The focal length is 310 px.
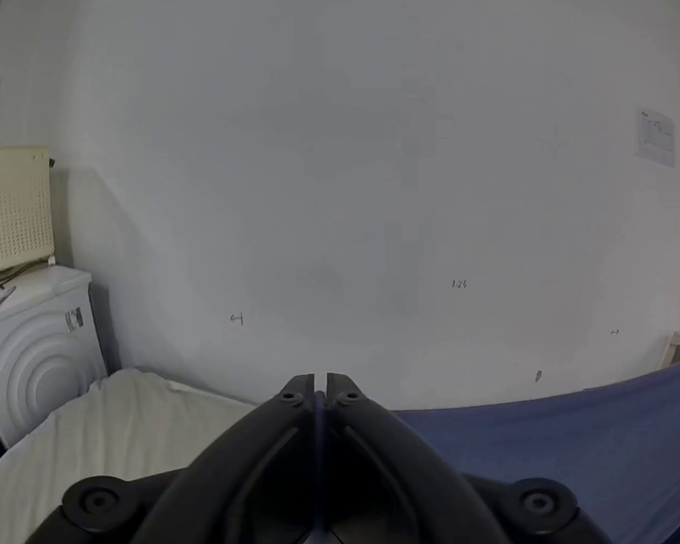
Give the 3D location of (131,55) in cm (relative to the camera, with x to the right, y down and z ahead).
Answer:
(-74.6, -76.9, 74.5)

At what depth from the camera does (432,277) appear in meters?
0.804

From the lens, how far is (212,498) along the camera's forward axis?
4.8cm

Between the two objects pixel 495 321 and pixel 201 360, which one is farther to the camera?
pixel 201 360

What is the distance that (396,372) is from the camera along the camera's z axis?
0.896 metres

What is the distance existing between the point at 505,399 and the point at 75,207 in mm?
1785

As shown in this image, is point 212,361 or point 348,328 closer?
point 348,328

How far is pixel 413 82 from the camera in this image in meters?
0.670

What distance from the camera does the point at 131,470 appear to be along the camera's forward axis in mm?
547

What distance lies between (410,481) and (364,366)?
2.905 ft

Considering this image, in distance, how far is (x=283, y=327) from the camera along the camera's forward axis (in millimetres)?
917

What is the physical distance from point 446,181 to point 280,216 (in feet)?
1.493

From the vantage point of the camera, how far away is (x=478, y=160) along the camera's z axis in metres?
0.700

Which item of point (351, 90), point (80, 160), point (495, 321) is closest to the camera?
point (351, 90)

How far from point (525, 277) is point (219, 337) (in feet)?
3.161

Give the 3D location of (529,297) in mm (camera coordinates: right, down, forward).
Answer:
(538, 82, 774)

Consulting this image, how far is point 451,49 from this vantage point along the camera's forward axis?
2.049ft

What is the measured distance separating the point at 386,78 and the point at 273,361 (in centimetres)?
89.5

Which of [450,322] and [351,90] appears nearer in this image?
[351,90]

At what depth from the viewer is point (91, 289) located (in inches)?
41.55

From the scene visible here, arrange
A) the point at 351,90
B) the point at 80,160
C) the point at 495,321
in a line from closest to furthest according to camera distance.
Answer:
1. the point at 351,90
2. the point at 495,321
3. the point at 80,160

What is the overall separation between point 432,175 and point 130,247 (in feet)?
3.389

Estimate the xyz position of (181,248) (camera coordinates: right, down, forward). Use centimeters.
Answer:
(-51.2, -7.0, 90.8)
